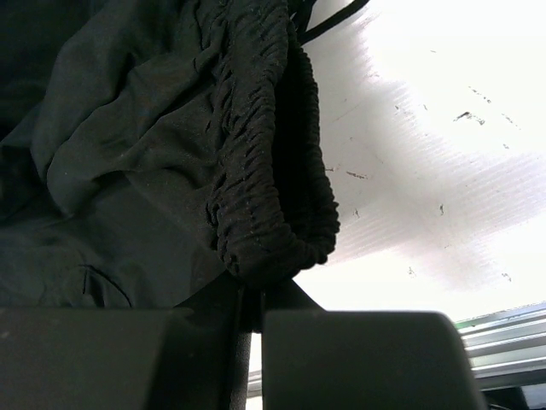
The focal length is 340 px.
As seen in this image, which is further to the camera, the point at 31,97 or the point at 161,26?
the point at 31,97

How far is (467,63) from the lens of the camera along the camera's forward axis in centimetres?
16.5

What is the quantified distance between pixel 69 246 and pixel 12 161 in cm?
8.1

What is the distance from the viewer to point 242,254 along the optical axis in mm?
101

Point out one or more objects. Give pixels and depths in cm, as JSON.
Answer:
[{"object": "gathered elastic waistband", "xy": [273, 189], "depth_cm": 10.8}]

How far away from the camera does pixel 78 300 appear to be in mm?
309

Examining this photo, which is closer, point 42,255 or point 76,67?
point 76,67

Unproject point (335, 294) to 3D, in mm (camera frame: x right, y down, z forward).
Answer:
(48, 64, 256)

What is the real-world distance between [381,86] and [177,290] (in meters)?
0.216

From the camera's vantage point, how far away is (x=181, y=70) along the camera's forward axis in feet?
0.633

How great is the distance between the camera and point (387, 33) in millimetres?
171

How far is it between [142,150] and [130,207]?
2.84 inches

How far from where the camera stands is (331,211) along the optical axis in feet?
0.409

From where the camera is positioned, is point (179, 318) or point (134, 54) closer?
point (179, 318)

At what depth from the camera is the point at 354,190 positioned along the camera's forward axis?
0.704ft

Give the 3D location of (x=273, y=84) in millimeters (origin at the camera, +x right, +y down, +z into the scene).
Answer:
(0, -48, 127)

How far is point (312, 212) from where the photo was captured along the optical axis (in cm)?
12.6

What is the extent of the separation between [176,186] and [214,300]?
12.4 cm
